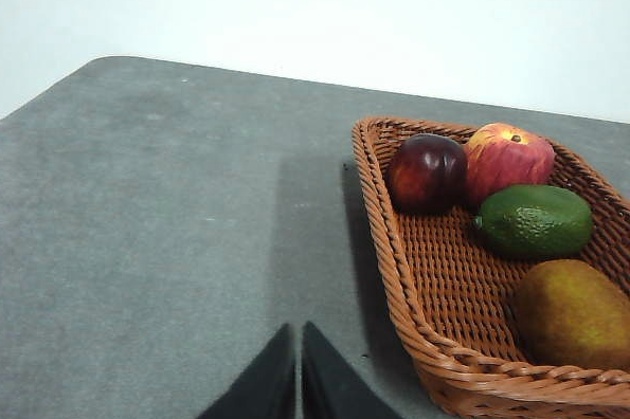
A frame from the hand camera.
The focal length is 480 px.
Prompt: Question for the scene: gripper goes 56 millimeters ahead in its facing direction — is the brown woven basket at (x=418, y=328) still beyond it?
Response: Yes

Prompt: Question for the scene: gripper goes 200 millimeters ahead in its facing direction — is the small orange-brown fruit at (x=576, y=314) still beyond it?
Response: No

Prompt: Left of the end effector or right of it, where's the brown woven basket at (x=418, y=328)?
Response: right

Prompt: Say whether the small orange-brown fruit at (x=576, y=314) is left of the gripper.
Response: No

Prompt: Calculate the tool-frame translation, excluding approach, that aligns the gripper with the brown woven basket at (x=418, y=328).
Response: Right 51 millimeters, down 46 millimeters

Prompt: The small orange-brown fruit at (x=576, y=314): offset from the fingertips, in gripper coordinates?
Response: Right 141 millimeters, down 61 millimeters, forward 111 millimeters

